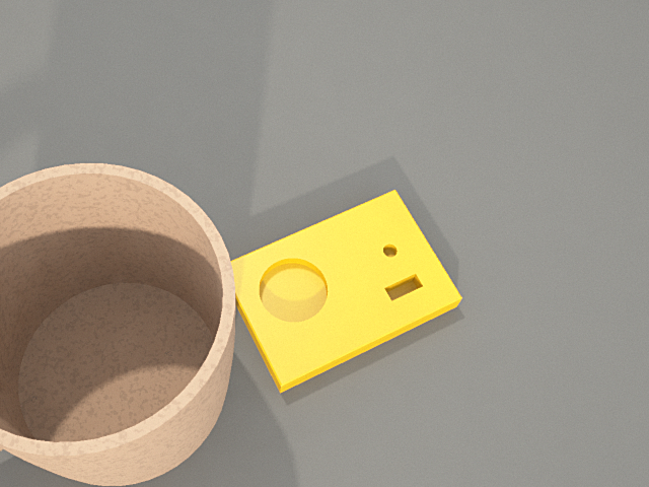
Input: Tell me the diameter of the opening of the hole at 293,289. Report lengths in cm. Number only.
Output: 2.2
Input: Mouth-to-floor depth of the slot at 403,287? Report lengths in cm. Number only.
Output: 0.6
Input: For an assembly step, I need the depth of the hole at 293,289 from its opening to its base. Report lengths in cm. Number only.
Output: 0.4
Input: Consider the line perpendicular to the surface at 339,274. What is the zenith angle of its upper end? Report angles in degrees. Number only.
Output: 0
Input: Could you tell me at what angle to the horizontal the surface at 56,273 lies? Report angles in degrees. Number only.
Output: 86
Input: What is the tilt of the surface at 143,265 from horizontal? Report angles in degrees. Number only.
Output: 86
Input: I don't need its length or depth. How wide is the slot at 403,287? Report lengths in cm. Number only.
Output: 0.5
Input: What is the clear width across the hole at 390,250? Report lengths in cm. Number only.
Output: 0.5
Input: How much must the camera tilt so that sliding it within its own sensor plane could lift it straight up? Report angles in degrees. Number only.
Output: 65
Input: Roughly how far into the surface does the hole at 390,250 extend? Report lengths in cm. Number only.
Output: 0.4
